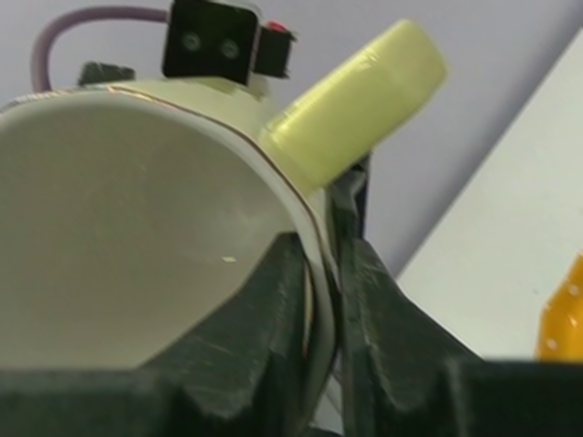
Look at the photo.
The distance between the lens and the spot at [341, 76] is 13.2 centimetres.
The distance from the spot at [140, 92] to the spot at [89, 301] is 5.4 centimetres.
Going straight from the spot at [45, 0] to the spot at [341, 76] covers 59.3 centimetres.
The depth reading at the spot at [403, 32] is 13.3 centimetres.
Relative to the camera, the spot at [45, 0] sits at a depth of 64.7 centimetres.
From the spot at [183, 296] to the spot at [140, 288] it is 1.1 centimetres.
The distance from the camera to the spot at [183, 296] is 17.0 centimetres.
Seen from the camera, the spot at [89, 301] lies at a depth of 16.1 centimetres.
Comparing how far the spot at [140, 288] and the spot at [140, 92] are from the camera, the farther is the spot at [140, 288].
